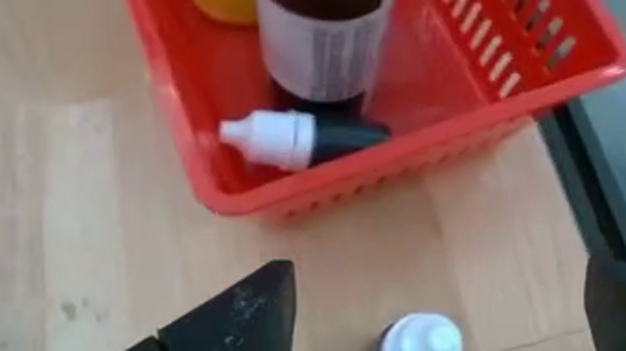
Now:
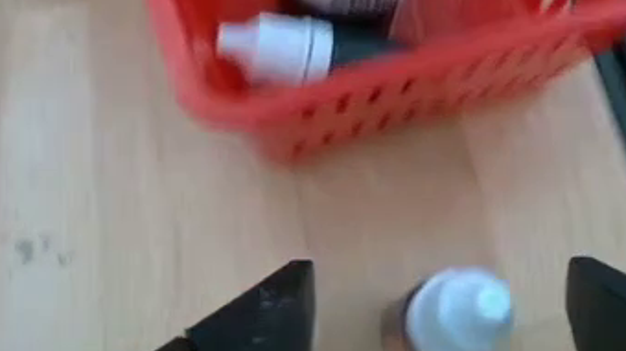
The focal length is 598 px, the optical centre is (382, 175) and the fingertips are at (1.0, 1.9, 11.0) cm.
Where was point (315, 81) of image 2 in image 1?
[300, 163]
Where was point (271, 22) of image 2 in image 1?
[263, 118]
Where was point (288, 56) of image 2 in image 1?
[277, 142]
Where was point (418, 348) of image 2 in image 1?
out of view
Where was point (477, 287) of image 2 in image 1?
[431, 328]
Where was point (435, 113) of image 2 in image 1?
[403, 175]
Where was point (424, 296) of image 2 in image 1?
[392, 336]
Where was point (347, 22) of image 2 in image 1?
[325, 109]
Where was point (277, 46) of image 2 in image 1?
[268, 136]
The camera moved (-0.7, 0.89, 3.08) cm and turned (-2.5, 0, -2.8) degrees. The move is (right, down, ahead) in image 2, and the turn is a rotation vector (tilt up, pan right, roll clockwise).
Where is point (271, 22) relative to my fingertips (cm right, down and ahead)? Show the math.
Match in image 1: (263, 118)
Lens distortion: small
Corrected for the turn = (263, 118) rotated by (2.5, 0, 2.8) degrees = (266, 86)
Parallax in y = 86 - 22 = 64 px
Pixels from centre = 86 - 175 = -89 px
Depth = (focal length × move down - pixels from centre × move ahead) / parallax = (598 × 0.89 - (-89) × 3.08) / 64 = (532.22 - (-274.12)) / 64 = 806.34 / 64 = 12.6 cm
Right of the camera = (x - centre x) × depth / focal length = (271 - 382) × 12.6 / 598 = -2.3 cm
Down from the camera = (y - centre y) × depth / focal length = (22 - 175) × 12.6 / 598 = -3.2 cm
From the fingertips = (right, down, depth) - fingertips = (-2.3, -3.2, 12.6) - (1.0, 1.9, 11.0) = (-3.3, -5.1, 1.6) cm
Between the fingers? no
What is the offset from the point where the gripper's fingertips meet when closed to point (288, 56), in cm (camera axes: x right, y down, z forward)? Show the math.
Match in image 1: (277, 142)
Lens distortion: small
Corrected for the turn = (277, 142) rotated by (2.5, 0, 2.8) degrees = (279, 111)
Parallax in y = 111 - 56 = 55 px
Pixels from centre = 111 - 175 = -64 px
Depth = (focal length × move down - pixels from centre × move ahead) / parallax = (598 × 0.89 - (-64) × 3.08) / 55 = (532.22 - (-197.12)) / 55 = 729.34 / 55 = 13.3 cm
Right of the camera = (x - centre x) × depth / focal length = (288 - 382) × 13.3 / 598 = -2.1 cm
Down from the camera = (y - centre y) × depth / focal length = (56 - 175) × 13.3 / 598 = -2.6 cm
From the fingertips = (right, down, depth) - fingertips = (-2.1, -2.6, 13.3) - (1.0, 1.9, 11.0) = (-3.1, -4.5, 2.3) cm
Between the fingers? no
